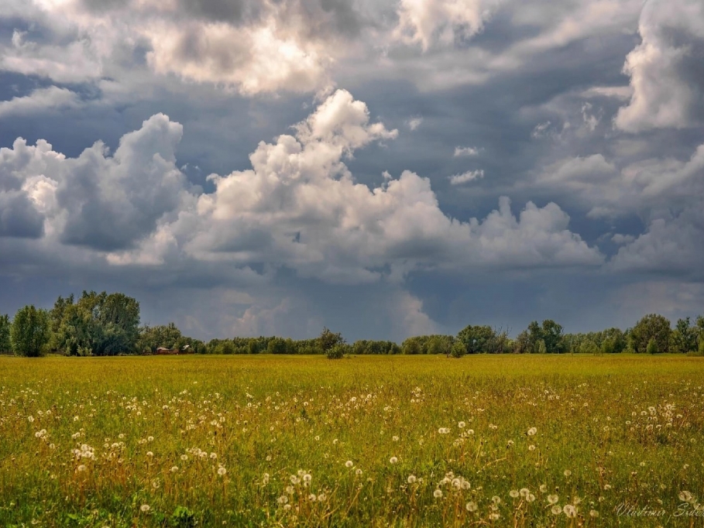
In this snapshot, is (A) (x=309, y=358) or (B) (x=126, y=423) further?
(A) (x=309, y=358)

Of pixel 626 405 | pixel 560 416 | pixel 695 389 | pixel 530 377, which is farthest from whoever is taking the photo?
pixel 530 377

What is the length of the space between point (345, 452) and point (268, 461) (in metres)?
1.67

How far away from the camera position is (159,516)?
7554 mm

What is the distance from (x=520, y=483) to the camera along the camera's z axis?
10108 mm

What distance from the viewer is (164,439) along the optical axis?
12916mm

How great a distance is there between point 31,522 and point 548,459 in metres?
9.89

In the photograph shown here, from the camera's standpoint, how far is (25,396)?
842 inches

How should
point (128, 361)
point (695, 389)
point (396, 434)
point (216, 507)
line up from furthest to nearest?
point (128, 361)
point (695, 389)
point (396, 434)
point (216, 507)

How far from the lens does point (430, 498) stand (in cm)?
898

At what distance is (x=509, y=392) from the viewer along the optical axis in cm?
2457

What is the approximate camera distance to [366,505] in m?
8.56

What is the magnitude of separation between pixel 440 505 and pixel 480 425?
751 cm

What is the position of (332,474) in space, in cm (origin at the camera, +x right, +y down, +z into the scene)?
(-37, 395, 983)

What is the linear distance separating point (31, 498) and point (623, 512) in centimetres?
963

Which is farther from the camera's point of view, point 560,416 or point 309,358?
point 309,358

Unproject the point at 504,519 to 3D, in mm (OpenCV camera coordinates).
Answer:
(2352, 3953, 8204)

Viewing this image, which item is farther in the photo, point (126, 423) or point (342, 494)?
point (126, 423)

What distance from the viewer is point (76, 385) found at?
89.8 ft

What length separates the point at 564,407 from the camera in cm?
1937

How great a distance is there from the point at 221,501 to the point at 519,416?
11.8 m

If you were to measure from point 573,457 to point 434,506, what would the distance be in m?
5.72

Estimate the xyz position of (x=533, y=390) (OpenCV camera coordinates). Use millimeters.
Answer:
(8476, 5963, 24933)
